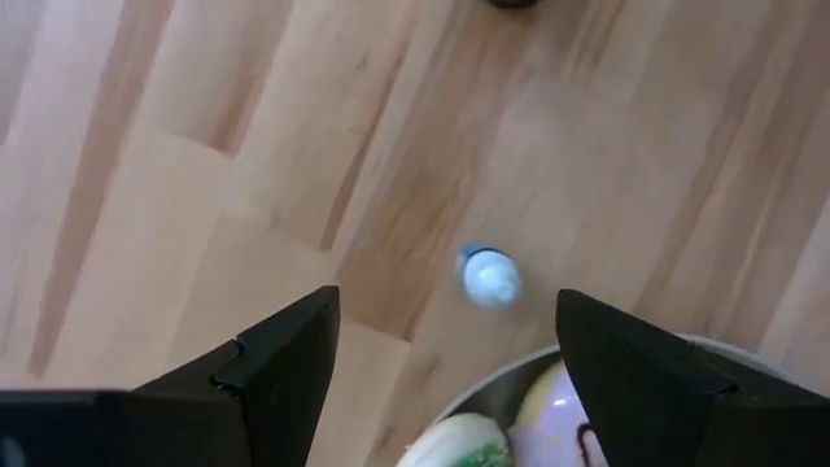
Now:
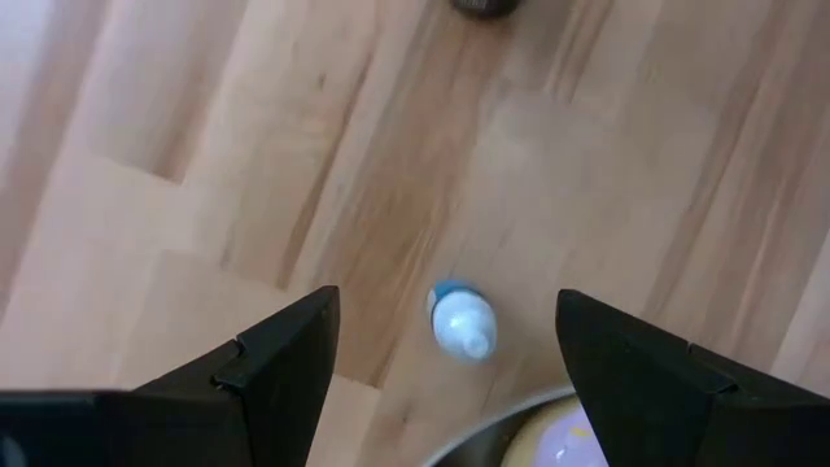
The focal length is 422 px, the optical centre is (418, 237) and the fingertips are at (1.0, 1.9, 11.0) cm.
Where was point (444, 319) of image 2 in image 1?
[473, 274]
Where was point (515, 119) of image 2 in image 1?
[536, 102]
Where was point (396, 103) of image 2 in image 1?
[428, 85]
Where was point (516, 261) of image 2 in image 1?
[536, 227]
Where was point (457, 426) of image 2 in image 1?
[479, 373]
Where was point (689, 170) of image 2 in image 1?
[693, 153]
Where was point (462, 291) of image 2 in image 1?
[488, 251]
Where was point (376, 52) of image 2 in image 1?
[412, 39]
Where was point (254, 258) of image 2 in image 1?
[300, 225]
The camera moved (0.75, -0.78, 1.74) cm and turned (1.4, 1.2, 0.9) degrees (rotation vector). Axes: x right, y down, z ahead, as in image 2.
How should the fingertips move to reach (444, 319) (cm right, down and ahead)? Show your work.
Match in image 1: (473, 274)
Lens distortion: small
Corrected for the turn = (473, 274) rotated by (-1.4, -1.2, -0.9) degrees = (465, 284)
Disparity in y = 284 - 319 = -35 px
Pixels from centre = 284 - 237 = 47 px
Depth = (focal length * move down - pixels from centre * move ahead) / disparity = (422 * (-0.78) - 47 * 1.74) / (-35) = (-329.16 - 81.78) / (-35) = -410.94 / (-35) = 11.7 cm
Right of the camera = (x - centre x) * depth / focal length = (444 - 418) * 11.7 / 422 = 0.7 cm
Down from the camera = (y - centre y) * depth / focal length = (319 - 237) * 11.7 / 422 = 2.3 cm
From the fingertips = (right, down, depth) - fingertips = (0.7, 2.3, 11.7) - (1.0, 1.9, 11.0) = (-0.3, 0.4, 0.7) cm
Between the fingers? maybe
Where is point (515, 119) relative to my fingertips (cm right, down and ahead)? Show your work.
Match in image 1: (536, 102)
Lens distortion: small
Corrected for the turn = (536, 102) rotated by (-1.4, -1.2, -0.9) degrees = (524, 112)
Disparity in x = 524 - 515 = 9 px, too small to triangulate
Depth ≈ 14.7 cm
Right of the camera = (x - centre x) * depth / focal length = (515 - 418) * 14.7 / 422 = 3.4 cm
Down from the camera = (y - centre y) * depth / focal length = (119 - 237) * 14.7 / 422 = -4.1 cm
From the fingertips = (right, down, depth) - fingertips = (3.4, -4.1, 14.7) - (1.0, 1.9, 11.0) = (2.4, -6.0, 3.7) cm
Between the fingers? no
